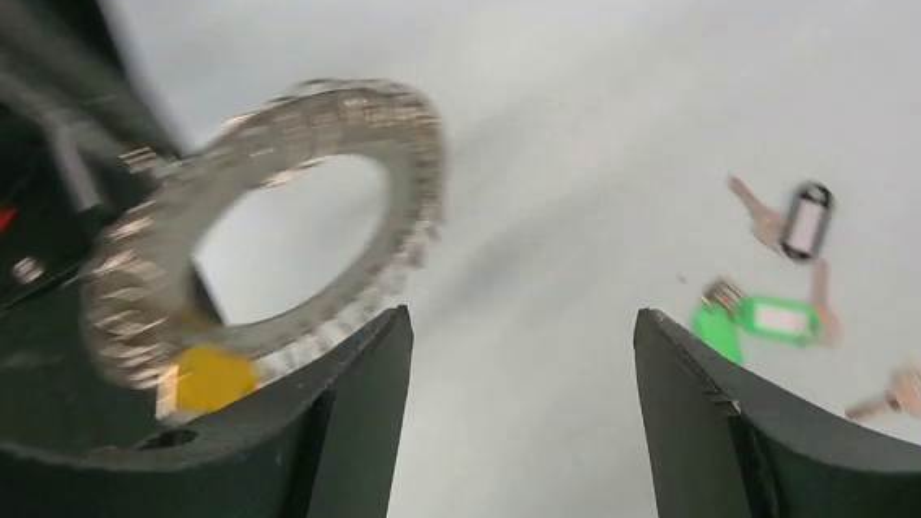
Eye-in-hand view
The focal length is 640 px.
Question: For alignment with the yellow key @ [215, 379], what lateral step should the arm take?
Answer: Left by 109 mm

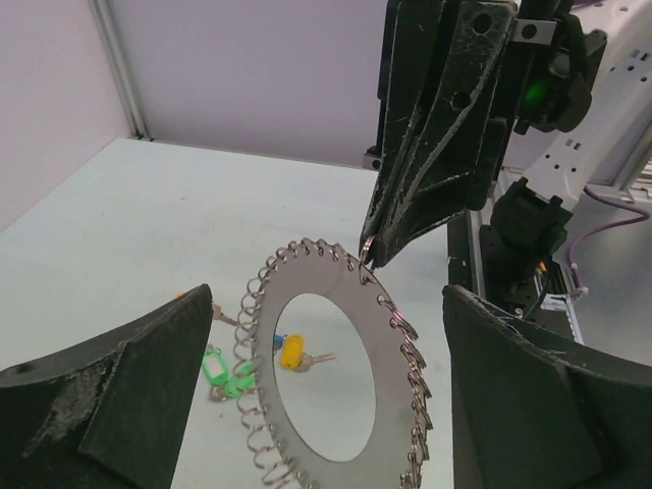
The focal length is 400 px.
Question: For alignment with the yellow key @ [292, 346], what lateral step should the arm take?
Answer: Left by 43 mm

